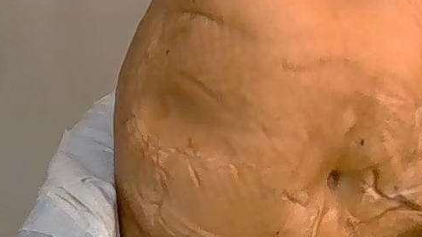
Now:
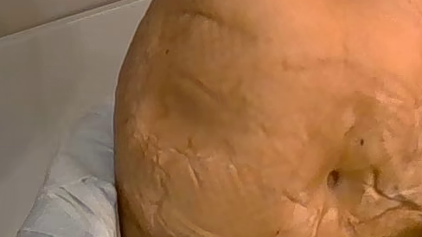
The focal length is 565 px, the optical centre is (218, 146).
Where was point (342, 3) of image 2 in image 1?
moved
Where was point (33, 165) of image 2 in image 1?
[50, 3]
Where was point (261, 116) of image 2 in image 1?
moved
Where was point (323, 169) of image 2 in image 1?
moved
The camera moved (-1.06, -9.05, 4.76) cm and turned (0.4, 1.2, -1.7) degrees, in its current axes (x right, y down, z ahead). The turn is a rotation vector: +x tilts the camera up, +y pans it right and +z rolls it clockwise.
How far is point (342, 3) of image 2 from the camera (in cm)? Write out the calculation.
Match in image 1: it moved, so can't triangulate
Estimated depth ≈ 9.9 cm
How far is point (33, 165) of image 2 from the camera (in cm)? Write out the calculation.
Match in image 1: (50, 3)
Lens distortion: small
Corrected for the turn = (50, 3) rotated by (-0.4, -1.2, 1.7) degrees = (42, 1)
Shift in y = 1 - 165 = -164 px
Pixels from centre = 1 - 146 = -145 px
Depth = (focal length * move down - pixels from centre * move ahead) / shift = (565 * (-9.05) - (-145) * 4.76) / (-164) = (-5113.25 - (-690.2)) / (-164) = -4423.05 / (-164) = 27.0 cm
